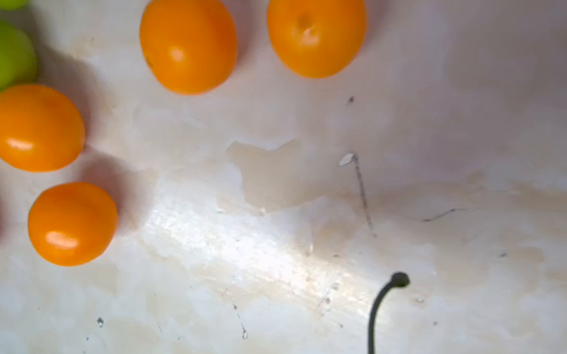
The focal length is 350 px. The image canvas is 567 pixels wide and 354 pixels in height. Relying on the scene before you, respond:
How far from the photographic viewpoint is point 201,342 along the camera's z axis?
6.66 inches

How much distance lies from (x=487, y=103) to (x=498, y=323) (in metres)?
0.085

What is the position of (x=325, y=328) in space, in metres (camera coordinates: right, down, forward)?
(0.019, 0.065, 0.157)

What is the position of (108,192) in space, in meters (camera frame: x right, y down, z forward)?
(-0.079, 0.007, 0.161)

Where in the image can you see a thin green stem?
(372, 352)

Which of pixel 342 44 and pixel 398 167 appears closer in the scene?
pixel 342 44

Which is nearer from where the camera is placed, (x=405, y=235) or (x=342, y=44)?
(x=342, y=44)

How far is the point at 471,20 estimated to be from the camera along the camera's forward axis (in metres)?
0.124

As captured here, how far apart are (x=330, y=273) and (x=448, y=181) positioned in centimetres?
6.0

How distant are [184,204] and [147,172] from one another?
0.021 meters

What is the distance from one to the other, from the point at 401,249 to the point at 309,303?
0.151 feet

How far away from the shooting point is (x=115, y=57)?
14.7 cm

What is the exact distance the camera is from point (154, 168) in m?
0.155

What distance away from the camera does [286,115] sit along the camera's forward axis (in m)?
0.141

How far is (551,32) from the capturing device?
0.397ft

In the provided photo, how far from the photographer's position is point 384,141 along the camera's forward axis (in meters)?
0.137

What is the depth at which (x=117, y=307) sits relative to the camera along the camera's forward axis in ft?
0.568
